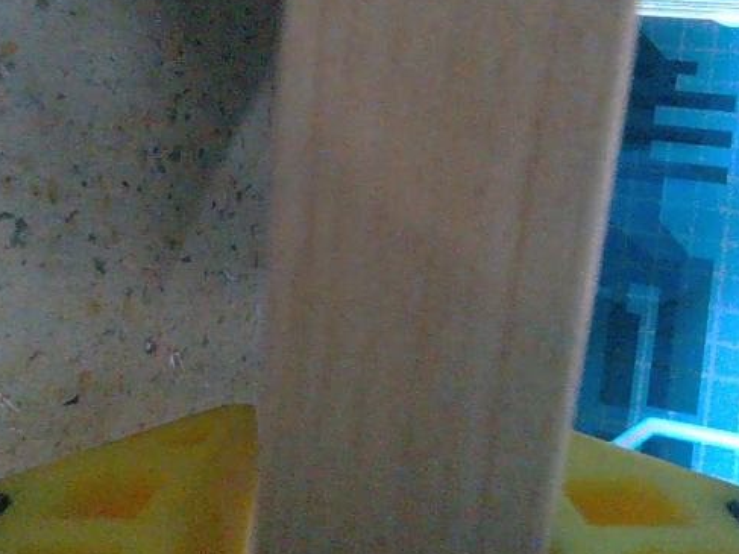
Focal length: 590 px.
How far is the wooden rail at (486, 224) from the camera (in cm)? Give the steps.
True size: about 2.6 cm
Edges: (272, 211), (604, 232)
Apparent size = sqrt((604 - 272)^2 + (232 - 211)^2) = 333 px
Depth = focal length * true size / apparent size = 590 * 2.6 / 333 = 4.6 cm
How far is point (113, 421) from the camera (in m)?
0.098
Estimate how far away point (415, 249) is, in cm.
4.7
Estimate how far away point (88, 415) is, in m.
0.091
